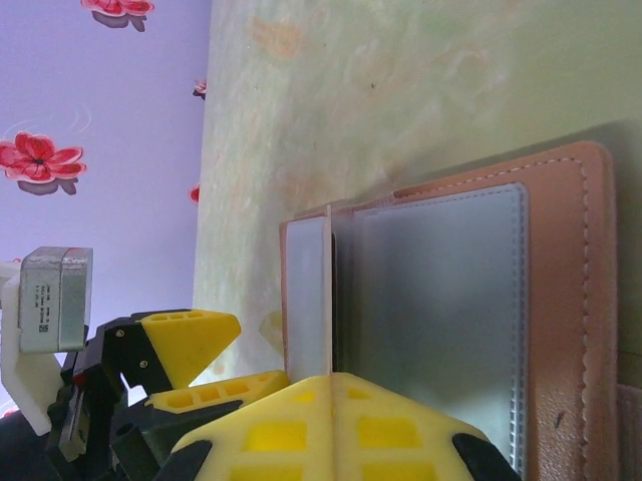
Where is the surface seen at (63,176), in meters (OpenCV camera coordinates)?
(-0.384, -0.095, 0.570)

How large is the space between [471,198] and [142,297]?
2.062 ft

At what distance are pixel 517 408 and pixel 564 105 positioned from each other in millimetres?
61

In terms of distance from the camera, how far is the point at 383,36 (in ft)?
0.458

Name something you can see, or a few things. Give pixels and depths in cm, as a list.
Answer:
- card (326,291): 14.8 cm

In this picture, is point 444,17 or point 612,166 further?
point 444,17

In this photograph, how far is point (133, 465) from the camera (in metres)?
0.142

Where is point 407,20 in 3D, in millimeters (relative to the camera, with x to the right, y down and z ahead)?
(27, -72, 127)

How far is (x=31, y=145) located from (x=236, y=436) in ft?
2.149

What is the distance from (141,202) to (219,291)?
0.307m

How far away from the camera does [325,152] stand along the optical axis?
0.590ft

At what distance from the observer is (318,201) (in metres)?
0.184

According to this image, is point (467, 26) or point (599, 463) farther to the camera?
point (467, 26)

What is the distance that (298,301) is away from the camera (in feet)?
0.566

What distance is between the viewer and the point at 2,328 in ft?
0.507

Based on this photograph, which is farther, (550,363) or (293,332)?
(293,332)

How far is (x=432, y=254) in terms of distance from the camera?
10.3 cm

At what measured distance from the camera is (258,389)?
16.8 centimetres
